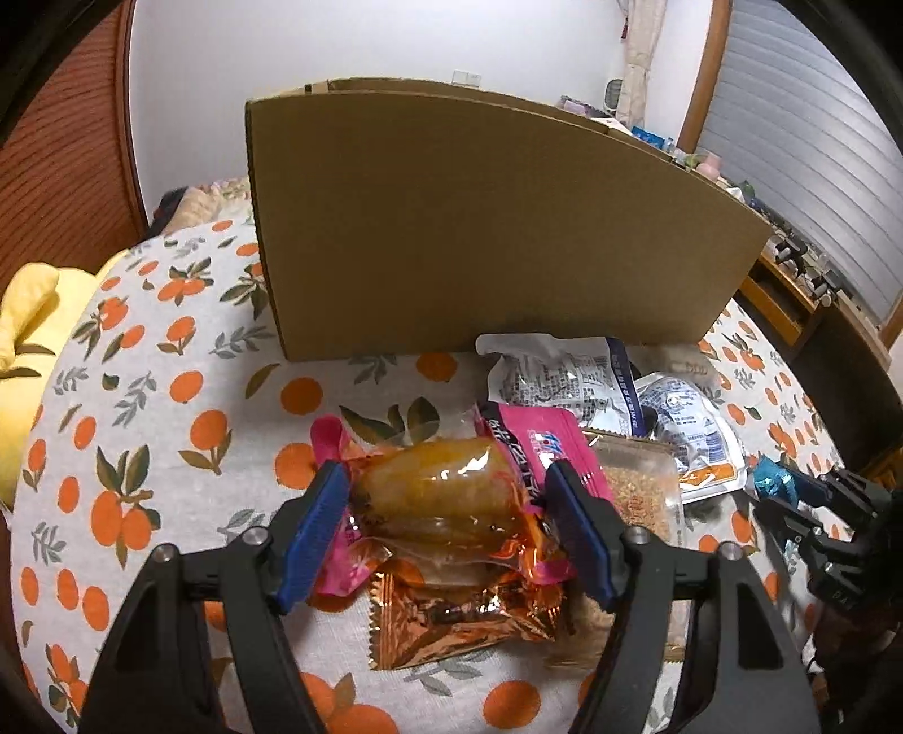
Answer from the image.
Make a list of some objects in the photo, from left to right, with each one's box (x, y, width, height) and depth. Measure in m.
- cardboard box: [246, 80, 525, 281]; 0.112 m
- shiny brown wrapped snack: [369, 573, 193, 97]; 0.088 m
- white plastic packet: [476, 334, 169, 102]; 0.155 m
- clear cracker packet: [545, 430, 144, 240]; 0.124 m
- white plastic packet: [636, 373, 111, 131]; 0.136 m

